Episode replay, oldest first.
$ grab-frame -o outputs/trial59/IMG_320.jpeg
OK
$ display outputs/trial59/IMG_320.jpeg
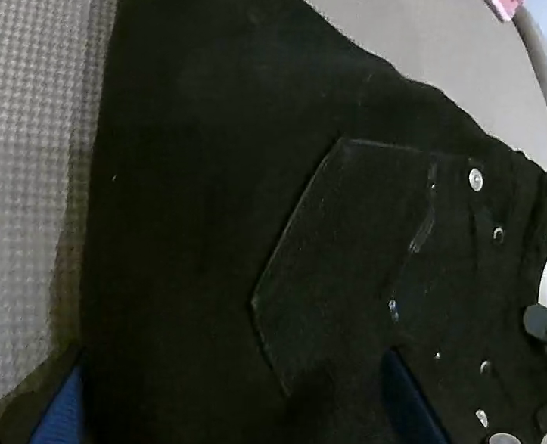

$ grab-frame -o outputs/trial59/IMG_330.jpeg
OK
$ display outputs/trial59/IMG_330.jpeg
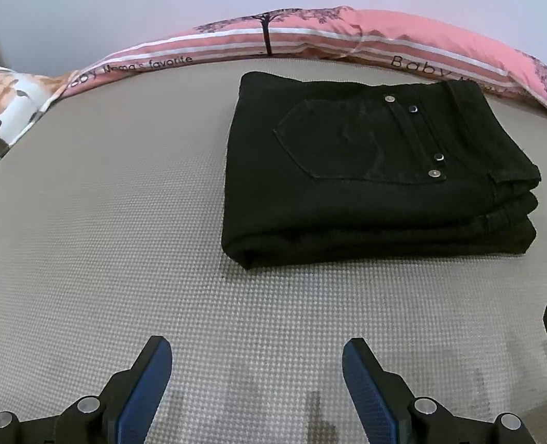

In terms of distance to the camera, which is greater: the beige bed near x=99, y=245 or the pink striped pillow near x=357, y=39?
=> the pink striped pillow
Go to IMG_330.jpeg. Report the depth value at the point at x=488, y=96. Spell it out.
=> forty centimetres
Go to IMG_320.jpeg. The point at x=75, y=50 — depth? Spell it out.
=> thirteen centimetres
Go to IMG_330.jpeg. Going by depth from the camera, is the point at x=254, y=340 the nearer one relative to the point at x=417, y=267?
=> yes
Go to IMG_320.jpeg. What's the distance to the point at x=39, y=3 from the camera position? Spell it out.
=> twelve centimetres
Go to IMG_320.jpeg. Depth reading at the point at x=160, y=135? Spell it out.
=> twelve centimetres
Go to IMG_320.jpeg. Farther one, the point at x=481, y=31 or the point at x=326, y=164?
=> the point at x=481, y=31
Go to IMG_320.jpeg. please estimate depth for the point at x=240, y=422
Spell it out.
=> twelve centimetres
